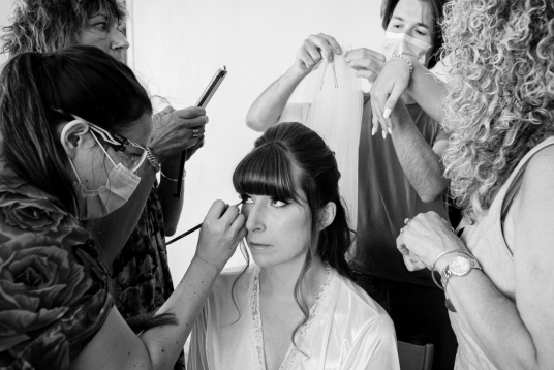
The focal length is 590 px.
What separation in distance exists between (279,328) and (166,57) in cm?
266

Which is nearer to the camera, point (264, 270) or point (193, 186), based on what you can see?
point (264, 270)

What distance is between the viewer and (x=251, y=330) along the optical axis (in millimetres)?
1594

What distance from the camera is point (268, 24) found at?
137 inches

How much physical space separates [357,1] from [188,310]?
2444mm

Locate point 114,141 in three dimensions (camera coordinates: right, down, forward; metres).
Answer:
(-0.30, -0.08, 1.09)

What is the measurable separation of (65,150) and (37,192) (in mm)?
156

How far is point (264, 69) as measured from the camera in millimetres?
3508

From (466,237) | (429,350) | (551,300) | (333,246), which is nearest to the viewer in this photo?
(551,300)

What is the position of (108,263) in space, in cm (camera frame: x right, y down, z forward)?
(-41, 19, 143)

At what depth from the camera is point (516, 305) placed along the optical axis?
2.95 ft

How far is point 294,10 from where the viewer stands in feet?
11.1

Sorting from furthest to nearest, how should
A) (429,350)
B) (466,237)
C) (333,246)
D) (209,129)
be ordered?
(209,129) > (333,246) > (429,350) > (466,237)

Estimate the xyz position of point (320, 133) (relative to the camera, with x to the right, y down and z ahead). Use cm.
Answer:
(14, -16, 188)

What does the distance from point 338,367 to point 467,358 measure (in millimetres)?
428

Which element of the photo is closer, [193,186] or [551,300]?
[551,300]

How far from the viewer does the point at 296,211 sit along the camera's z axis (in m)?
1.62

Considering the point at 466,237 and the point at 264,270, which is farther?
the point at 264,270

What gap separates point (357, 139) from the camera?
1861 millimetres

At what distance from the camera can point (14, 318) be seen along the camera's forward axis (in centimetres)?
81

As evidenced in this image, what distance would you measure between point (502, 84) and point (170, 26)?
3.15 meters

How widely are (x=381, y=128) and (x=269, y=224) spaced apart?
0.47 m

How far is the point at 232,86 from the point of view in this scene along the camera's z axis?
3.62 m
